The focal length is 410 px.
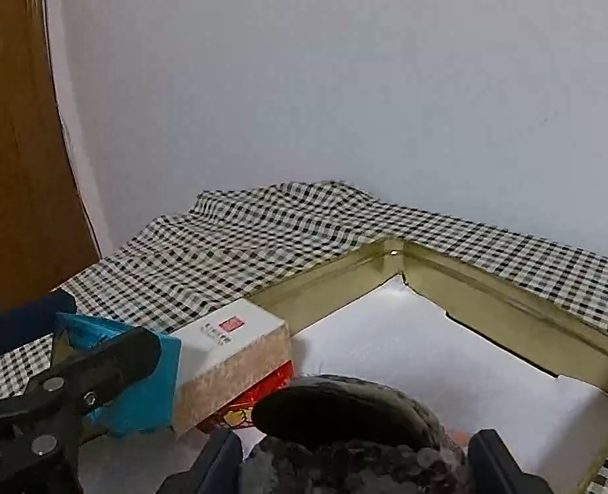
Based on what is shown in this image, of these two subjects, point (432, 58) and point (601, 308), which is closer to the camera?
point (601, 308)

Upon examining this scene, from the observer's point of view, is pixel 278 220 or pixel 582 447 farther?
pixel 278 220

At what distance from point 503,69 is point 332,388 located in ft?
1.098

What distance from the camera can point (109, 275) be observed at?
412mm

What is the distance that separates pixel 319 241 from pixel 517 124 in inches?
8.82

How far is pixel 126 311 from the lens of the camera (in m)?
0.337

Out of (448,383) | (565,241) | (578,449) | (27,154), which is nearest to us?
(578,449)

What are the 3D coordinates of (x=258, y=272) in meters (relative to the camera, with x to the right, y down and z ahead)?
(-0.040, 0.022, 0.364)

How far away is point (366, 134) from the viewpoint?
1.474ft

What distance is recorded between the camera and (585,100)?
10.54 inches

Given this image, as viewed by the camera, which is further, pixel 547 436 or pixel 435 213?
pixel 435 213

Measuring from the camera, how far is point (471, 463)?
9.0 centimetres

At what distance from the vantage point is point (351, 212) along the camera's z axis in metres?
0.461

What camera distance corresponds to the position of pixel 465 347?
23.7 cm

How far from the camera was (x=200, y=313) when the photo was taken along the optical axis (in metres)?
0.317

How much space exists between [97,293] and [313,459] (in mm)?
357

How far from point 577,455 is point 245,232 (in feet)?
1.254

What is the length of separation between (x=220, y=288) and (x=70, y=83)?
0.967 meters

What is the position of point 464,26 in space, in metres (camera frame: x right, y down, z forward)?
(0.137, -0.211, 0.316)

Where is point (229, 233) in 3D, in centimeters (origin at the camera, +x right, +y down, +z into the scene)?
(-8.4, -1.6, 45.6)

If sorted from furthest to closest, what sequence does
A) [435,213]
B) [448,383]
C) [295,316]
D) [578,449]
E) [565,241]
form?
[435,213], [565,241], [295,316], [448,383], [578,449]

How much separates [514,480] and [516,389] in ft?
0.502

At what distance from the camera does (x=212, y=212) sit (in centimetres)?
52.9
